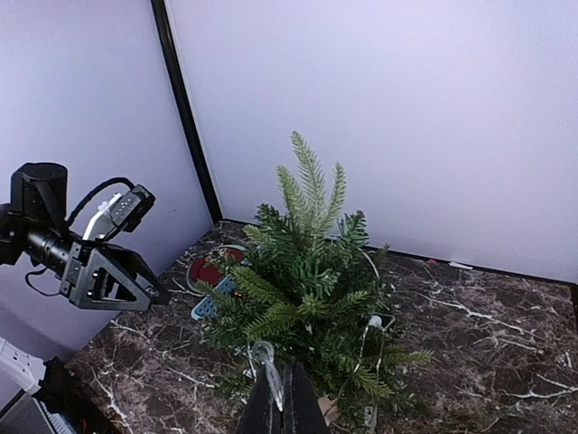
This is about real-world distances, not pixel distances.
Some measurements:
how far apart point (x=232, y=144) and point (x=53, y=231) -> 0.665 metres
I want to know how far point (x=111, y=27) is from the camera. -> 0.638 metres
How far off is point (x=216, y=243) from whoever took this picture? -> 0.959 metres
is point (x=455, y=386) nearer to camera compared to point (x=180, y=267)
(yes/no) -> yes
